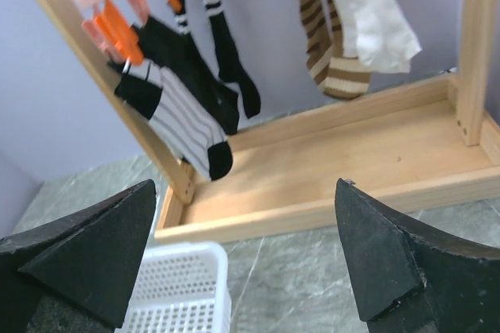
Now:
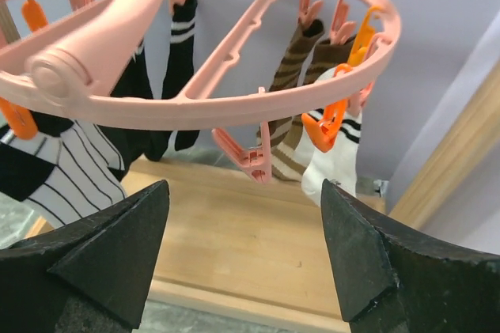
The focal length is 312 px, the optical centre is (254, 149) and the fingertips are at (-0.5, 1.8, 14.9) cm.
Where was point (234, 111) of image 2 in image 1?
out of view
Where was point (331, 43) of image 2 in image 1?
out of view
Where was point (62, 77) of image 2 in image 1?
out of view
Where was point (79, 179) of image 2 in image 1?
[182, 105]
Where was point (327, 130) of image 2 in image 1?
out of view
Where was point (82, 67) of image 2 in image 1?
out of view
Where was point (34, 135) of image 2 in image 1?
[142, 61]
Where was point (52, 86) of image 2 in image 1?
out of view
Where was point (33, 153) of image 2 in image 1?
[144, 77]
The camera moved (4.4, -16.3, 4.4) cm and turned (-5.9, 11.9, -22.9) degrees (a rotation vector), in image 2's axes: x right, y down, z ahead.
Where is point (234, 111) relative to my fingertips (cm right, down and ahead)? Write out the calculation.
Match in image 1: out of view, so can't triangulate
Depth ≈ 15.2 cm
Right of the camera = (x - centre x) · depth / focal length = (234 - 254) · 15.2 / 312 = -1.0 cm
Down from the camera = (y - centre y) · depth / focal length = (111 - 149) · 15.2 / 312 = -1.9 cm
Offset = (right, down, depth) - fingertips = (-1.0, -1.9, 15.2) - (-0.5, 1.8, 14.9) = (-0.5, -3.7, 0.3) cm
Between the fingers? no
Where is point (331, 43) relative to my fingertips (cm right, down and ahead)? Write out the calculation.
Match in image 1: out of view, so can't triangulate
Depth ≈ 35.3 cm
Right of the camera = (x - centre x) · depth / focal length = (331 - 254) · 35.3 / 312 = 8.7 cm
Down from the camera = (y - centre y) · depth / focal length = (43 - 149) · 35.3 / 312 = -12.0 cm
Offset = (right, down, depth) - fingertips = (8.7, -12.0, 35.3) - (-0.5, 1.8, 14.9) = (9.2, -13.8, 20.4) cm
Between the fingers? no
